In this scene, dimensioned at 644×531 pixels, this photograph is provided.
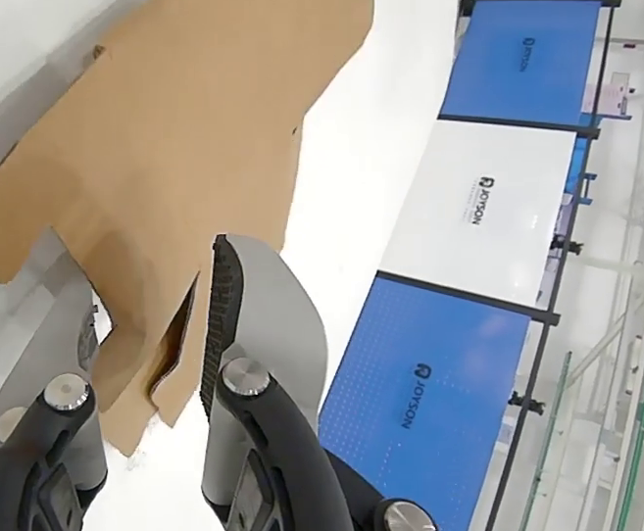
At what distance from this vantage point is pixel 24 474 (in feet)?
0.20

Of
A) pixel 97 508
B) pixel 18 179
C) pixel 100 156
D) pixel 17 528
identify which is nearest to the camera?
pixel 17 528

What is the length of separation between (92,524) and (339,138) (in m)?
0.26

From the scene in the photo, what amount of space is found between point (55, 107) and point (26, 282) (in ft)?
0.16

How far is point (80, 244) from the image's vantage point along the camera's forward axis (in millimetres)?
119

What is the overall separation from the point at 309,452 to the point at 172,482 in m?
0.18

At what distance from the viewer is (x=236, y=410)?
8.0 centimetres

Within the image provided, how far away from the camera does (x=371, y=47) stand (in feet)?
1.12

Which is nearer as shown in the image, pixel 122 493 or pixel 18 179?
pixel 18 179

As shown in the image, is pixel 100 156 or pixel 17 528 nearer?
pixel 17 528

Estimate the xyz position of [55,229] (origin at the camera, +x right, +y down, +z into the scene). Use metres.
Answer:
(-0.070, -0.009, 0.111)

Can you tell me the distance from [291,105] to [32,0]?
13.1 centimetres

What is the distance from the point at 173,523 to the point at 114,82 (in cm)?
22.2

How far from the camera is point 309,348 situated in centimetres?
10.3

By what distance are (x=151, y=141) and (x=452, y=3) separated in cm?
50.9

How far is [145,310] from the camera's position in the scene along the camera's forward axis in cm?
15.0

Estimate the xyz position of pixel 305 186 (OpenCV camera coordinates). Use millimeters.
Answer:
(-13, -47, 287)

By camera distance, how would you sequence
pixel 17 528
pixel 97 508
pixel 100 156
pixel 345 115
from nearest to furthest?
pixel 17 528 < pixel 100 156 < pixel 97 508 < pixel 345 115

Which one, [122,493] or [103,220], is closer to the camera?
[103,220]

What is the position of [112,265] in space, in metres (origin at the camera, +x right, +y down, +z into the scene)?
(-0.064, 0.000, 0.131)

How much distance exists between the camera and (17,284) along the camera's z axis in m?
0.11

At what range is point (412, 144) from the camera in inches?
20.71

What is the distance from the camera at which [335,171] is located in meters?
0.33
